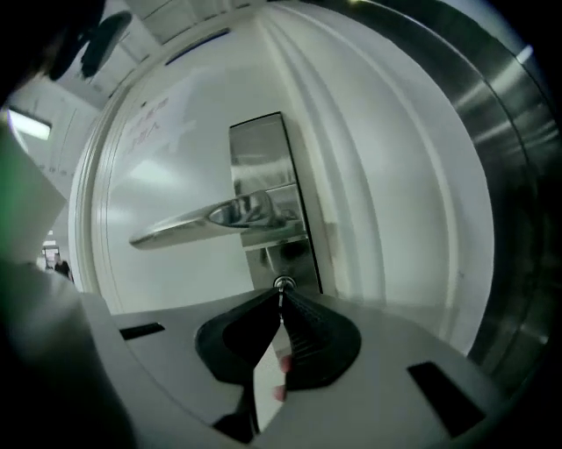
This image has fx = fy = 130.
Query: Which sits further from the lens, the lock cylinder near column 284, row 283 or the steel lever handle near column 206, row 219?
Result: The lock cylinder
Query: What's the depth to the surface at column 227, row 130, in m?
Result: 0.148 m
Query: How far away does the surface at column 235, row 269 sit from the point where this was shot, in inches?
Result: 5.5 in
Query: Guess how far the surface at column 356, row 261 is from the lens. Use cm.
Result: 9.9 cm
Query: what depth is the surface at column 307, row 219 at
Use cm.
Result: 13.0 cm
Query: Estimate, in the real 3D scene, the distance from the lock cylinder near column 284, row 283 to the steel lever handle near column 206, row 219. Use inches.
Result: 3.6 in
